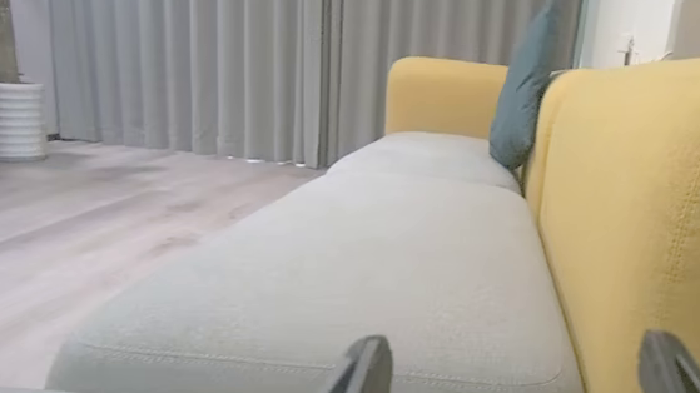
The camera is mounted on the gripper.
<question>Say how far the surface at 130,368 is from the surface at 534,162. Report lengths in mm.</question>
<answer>1334</answer>
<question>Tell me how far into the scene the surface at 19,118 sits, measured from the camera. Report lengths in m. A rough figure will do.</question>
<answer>3.48</answer>
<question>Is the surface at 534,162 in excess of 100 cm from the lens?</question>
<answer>Yep</answer>
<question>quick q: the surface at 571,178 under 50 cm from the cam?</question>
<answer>Nope</answer>
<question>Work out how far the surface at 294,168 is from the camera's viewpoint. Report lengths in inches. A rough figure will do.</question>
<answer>150</answer>
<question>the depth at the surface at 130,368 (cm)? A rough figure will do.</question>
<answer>66</answer>
